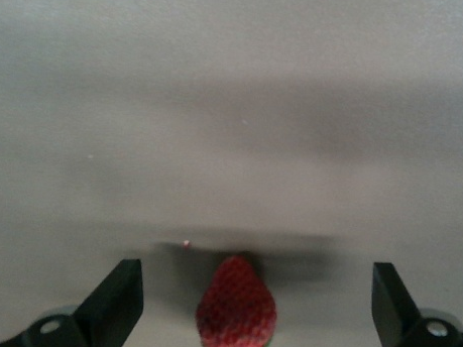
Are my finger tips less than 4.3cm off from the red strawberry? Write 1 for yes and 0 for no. 1
